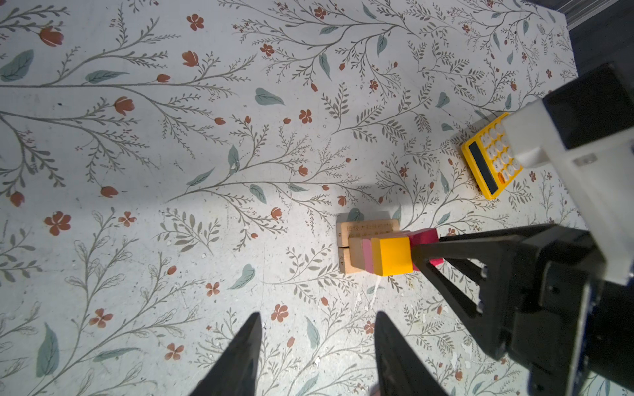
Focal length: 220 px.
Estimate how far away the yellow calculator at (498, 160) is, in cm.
31.0
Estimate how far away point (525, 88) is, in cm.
40.0
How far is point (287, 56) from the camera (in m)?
0.26
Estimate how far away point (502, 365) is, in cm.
30.7
